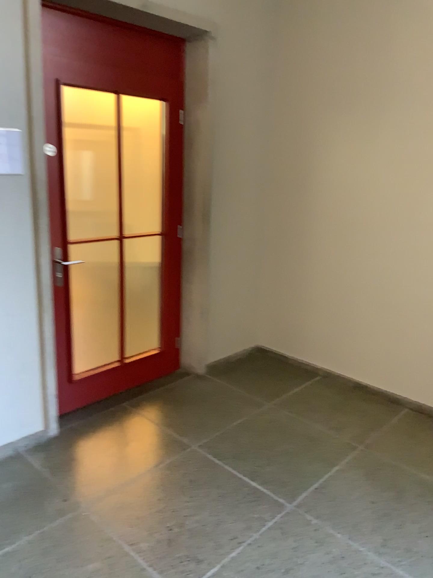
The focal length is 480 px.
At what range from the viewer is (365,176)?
10.8 ft

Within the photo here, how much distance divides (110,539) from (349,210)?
8.34ft

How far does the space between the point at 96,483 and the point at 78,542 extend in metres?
0.38

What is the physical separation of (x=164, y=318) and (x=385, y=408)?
167 cm

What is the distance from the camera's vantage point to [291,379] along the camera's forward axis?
3.67 meters

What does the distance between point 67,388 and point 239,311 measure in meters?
1.53

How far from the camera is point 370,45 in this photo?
10.3 ft

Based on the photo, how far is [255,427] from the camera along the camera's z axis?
300cm

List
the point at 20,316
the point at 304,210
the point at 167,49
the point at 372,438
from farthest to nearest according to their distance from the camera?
the point at 304,210, the point at 167,49, the point at 372,438, the point at 20,316

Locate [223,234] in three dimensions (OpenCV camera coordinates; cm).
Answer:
(6, -36, 364)

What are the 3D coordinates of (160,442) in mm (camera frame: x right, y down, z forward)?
(-322, 928, 2783)

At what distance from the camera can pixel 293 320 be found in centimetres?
390

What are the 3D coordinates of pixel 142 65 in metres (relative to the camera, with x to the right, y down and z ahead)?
(-0.46, -1.35, 2.99)

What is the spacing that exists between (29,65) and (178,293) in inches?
71.0

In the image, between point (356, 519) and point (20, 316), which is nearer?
point (356, 519)

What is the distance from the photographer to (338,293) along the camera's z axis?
11.8 feet

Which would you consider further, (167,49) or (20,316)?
(167,49)

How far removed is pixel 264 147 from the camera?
377 centimetres

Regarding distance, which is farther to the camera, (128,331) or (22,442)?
(128,331)

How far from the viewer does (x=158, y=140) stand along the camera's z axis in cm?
323

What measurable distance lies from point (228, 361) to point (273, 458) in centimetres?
130

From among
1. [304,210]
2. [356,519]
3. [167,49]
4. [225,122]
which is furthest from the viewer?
[304,210]

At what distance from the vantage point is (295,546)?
6.83 feet
